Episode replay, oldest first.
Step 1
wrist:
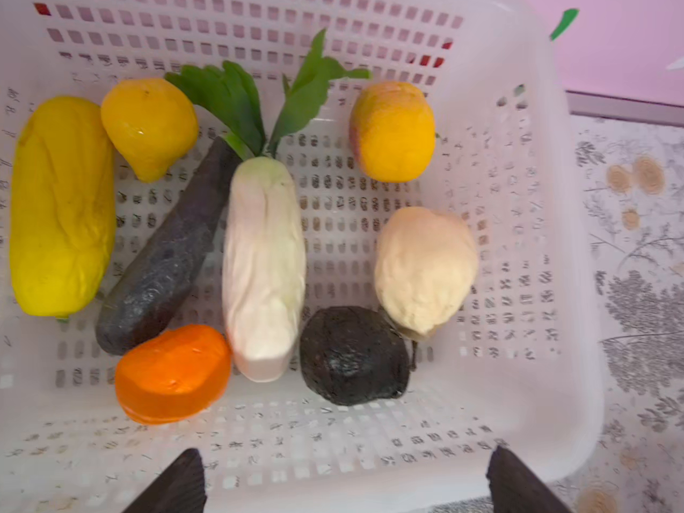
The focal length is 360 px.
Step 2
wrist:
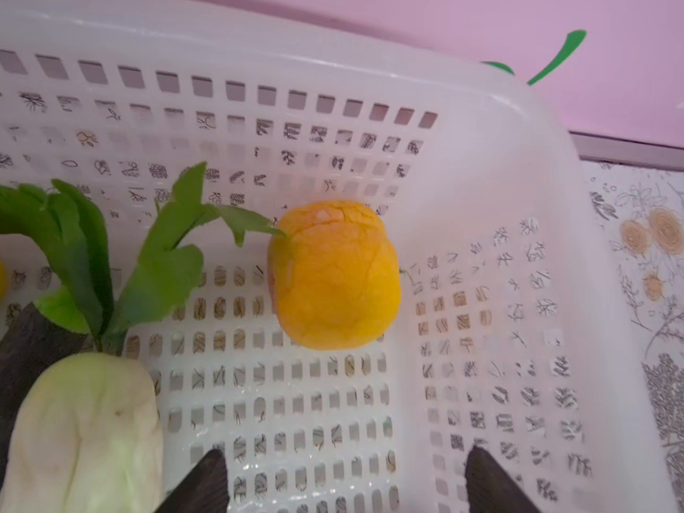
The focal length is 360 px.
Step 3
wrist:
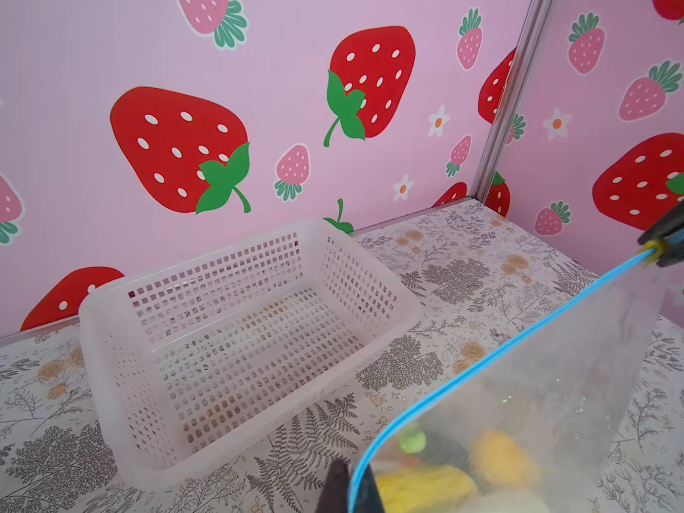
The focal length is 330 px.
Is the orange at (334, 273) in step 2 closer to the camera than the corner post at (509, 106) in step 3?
Yep.
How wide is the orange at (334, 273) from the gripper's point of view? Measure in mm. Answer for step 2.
54
